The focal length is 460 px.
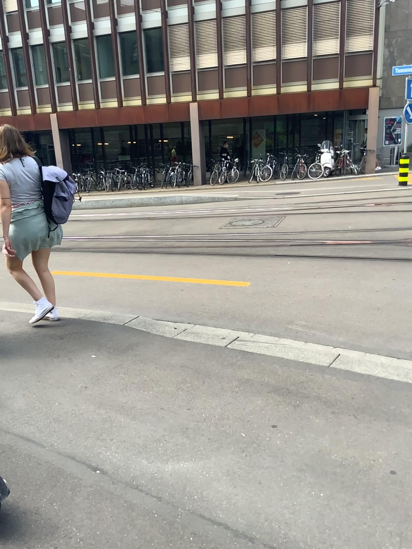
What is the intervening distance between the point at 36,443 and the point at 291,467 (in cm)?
128

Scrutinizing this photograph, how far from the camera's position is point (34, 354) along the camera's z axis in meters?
3.40

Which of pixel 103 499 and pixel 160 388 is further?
pixel 160 388

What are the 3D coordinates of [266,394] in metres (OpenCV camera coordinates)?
(0.36, 0.74, 2.67)

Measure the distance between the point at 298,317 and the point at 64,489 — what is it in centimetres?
248

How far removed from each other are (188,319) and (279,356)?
109 cm

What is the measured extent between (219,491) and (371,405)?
104 centimetres

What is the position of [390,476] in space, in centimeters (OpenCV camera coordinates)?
(79, 89, 195)

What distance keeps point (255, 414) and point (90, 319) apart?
2.09 meters

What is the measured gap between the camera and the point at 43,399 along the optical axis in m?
2.74

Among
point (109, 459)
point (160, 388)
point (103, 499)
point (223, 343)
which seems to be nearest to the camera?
point (103, 499)

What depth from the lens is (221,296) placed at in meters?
4.66

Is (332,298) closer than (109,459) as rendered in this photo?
No

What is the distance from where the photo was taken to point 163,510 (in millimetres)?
1836

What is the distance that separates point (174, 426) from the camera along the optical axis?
2406 millimetres

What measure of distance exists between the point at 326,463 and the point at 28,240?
290cm

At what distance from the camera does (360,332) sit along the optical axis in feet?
11.6

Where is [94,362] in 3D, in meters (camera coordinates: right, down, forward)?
(-0.78, 0.66, 3.20)

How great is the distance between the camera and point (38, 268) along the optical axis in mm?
4129

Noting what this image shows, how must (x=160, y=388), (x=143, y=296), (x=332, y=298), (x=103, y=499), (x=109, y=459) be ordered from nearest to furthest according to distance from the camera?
(x=103, y=499)
(x=109, y=459)
(x=160, y=388)
(x=332, y=298)
(x=143, y=296)

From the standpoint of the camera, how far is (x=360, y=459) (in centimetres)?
207

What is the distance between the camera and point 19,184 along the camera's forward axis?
3.66 metres
